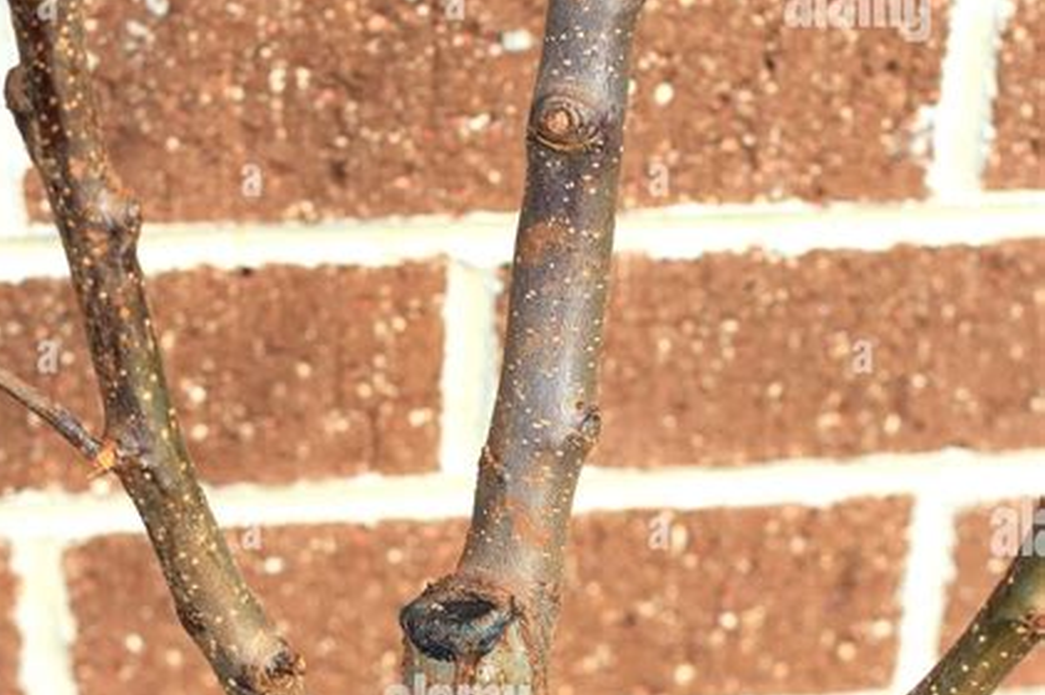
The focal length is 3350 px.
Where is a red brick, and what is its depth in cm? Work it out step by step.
Pixel: (467, 98)
Edge pixels: (110, 98), (937, 83)
Apparent size = √((937 - 110)² + (98 - 83)²) = 827 px
Physical size ≈ 20.3 cm
Depth = focal length × physical size / apparent size = 3350 × 20.3 / 827 = 82.2 cm
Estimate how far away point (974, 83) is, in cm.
83.7
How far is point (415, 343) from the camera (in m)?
0.854
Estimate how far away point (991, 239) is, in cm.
85.7
